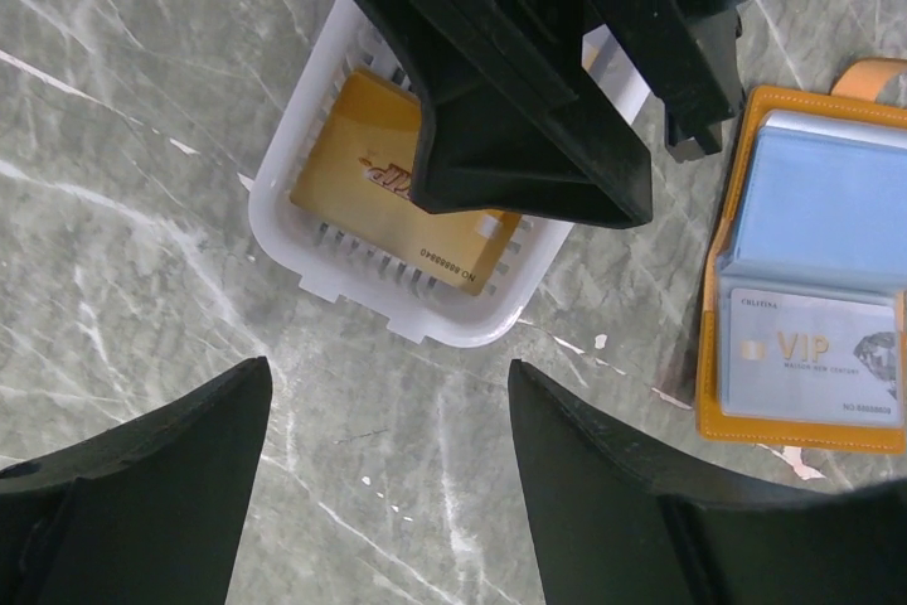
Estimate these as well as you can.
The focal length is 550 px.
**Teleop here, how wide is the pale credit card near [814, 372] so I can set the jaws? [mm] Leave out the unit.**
57

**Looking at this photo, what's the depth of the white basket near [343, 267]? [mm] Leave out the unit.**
201

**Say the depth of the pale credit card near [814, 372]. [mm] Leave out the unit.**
245

